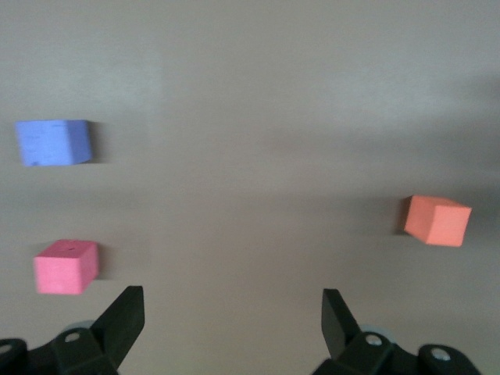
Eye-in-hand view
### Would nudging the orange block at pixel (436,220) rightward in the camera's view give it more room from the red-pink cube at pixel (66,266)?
Yes

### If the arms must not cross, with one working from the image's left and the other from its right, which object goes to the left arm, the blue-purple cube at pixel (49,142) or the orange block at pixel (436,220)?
The blue-purple cube

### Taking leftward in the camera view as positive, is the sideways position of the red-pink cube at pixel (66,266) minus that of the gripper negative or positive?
Positive

